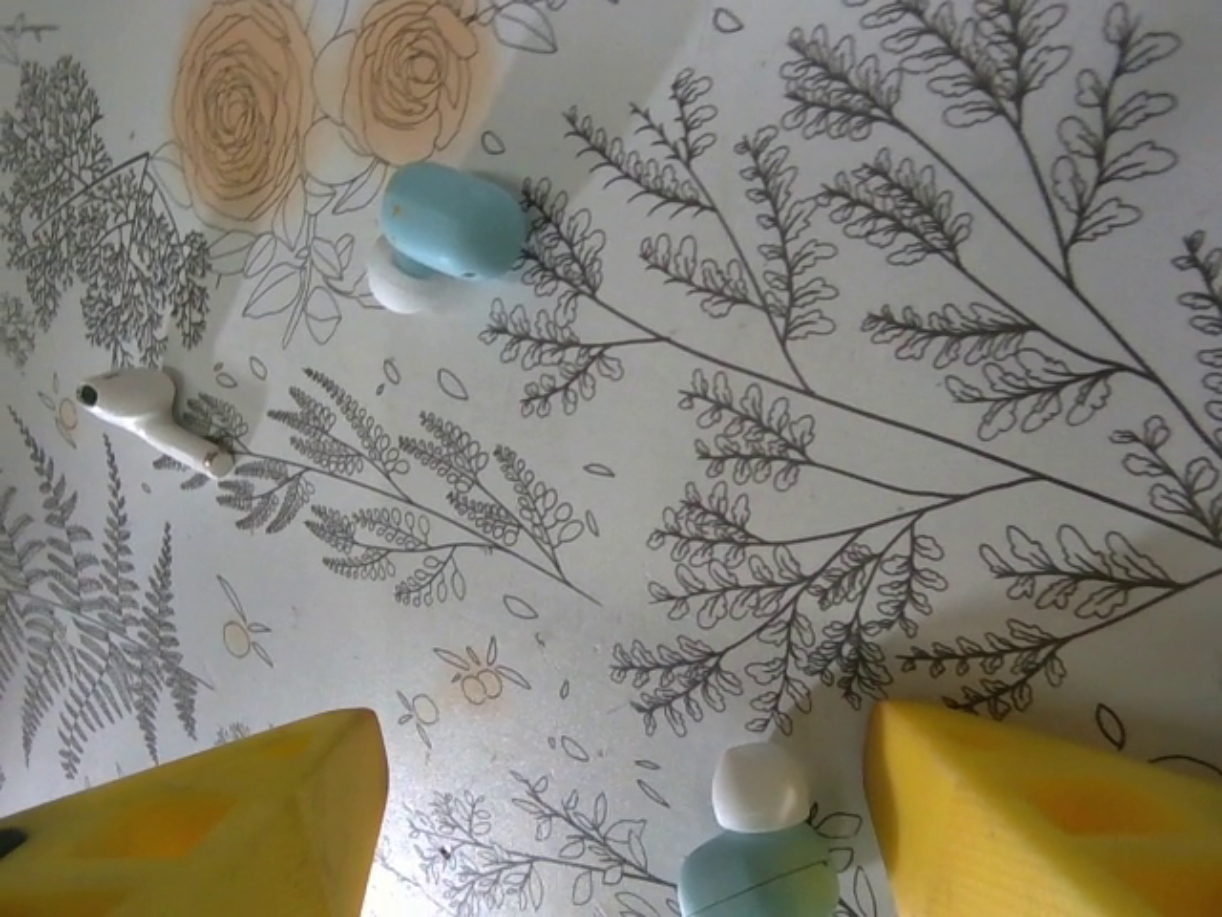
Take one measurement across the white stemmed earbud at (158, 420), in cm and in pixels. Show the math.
Real size ≈ 1.2 cm
Opposite edges: (147, 442), (176, 389)
Apparent size = √((176 − 147)² + (442 − 389)²) = 60 px
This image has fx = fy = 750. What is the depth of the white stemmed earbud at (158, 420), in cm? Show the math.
Distance from the camera = focal length × real size ÷ apparent size = 750 × 1.2 ÷ 60 = 15.0 cm
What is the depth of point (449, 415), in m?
0.120
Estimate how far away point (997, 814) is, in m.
0.064
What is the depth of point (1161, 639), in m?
0.078
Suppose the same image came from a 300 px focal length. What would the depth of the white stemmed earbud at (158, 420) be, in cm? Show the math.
Distance from the camera = focal length × real size ÷ apparent size = 300 × 1.2 ÷ 60 = 6.0 cm
